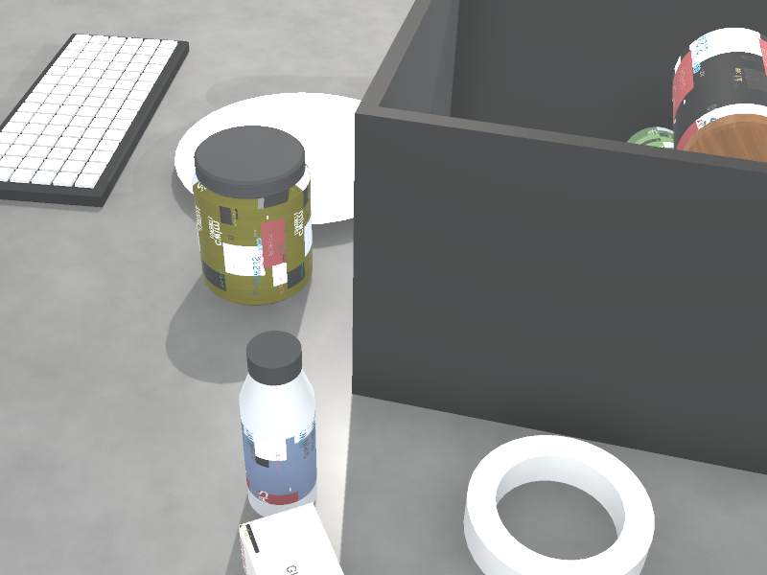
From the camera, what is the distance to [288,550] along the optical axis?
0.52m

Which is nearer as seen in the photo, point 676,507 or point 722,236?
point 722,236

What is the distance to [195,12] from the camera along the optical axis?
3.749 feet

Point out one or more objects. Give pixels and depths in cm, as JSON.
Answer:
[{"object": "bottle", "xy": [278, 425], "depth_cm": 53.4}]

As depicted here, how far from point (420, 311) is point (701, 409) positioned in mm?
185

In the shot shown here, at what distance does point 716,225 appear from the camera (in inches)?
20.52

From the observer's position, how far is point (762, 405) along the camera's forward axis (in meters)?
0.59

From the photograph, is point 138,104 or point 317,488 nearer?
point 317,488

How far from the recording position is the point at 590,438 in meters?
0.64

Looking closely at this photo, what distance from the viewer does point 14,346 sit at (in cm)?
69.8

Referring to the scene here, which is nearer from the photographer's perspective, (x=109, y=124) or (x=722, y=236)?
(x=722, y=236)

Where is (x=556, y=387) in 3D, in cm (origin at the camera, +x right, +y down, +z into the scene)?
(11.1, 6.4, 62.2)

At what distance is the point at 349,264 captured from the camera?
2.569 ft

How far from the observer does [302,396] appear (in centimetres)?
53.7

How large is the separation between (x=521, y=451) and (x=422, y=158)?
0.20 m

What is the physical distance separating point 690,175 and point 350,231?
0.36 meters

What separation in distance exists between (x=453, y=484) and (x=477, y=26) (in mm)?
383

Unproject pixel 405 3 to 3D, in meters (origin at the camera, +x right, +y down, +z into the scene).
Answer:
(0.026, -0.346, 1.181)
